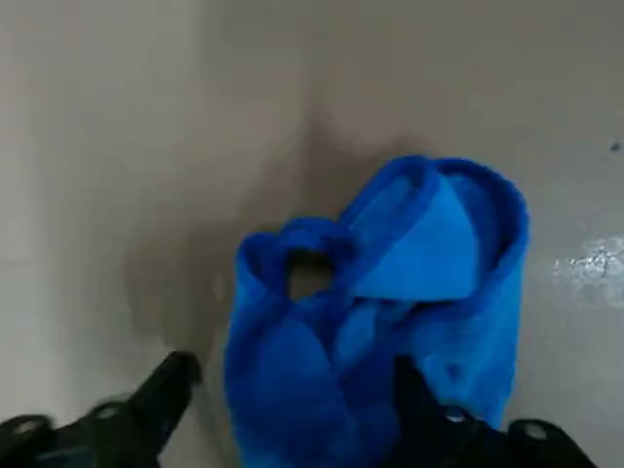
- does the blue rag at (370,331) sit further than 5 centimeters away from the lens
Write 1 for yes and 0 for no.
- 1
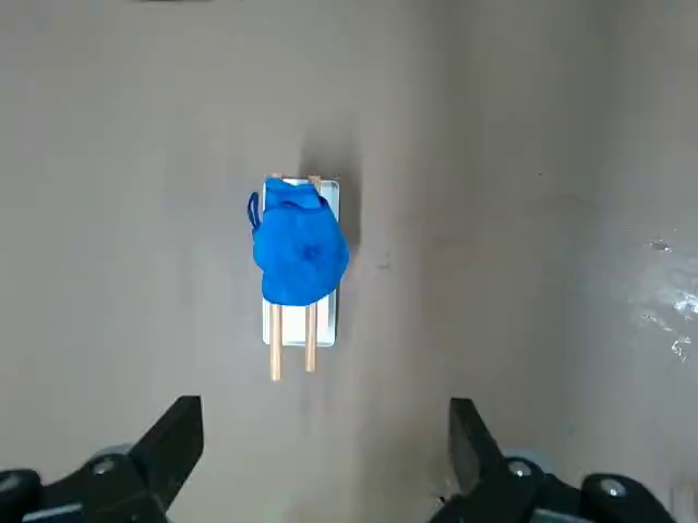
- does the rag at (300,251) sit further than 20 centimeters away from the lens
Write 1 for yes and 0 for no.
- 1
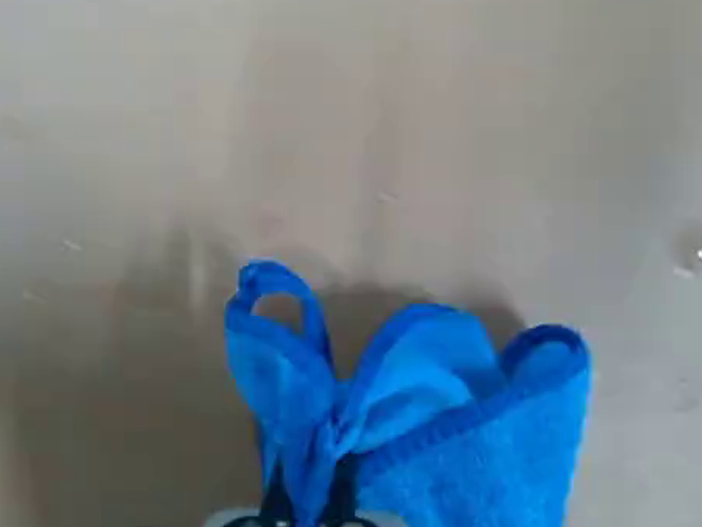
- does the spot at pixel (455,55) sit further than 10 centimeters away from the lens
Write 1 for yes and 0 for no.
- 1
